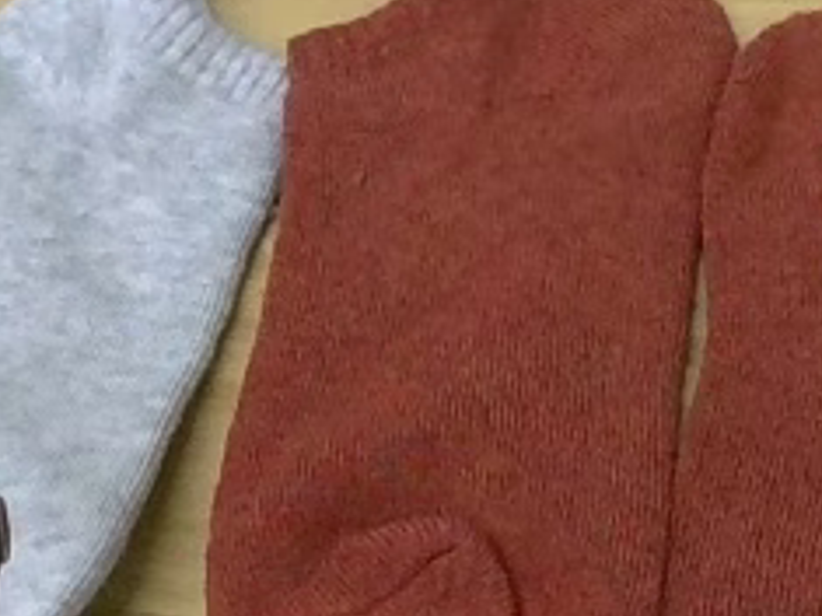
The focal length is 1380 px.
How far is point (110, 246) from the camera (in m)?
0.281
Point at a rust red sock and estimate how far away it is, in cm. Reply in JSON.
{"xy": [438, 530], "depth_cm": 23.4}
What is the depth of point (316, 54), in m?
0.293
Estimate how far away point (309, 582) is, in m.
0.235
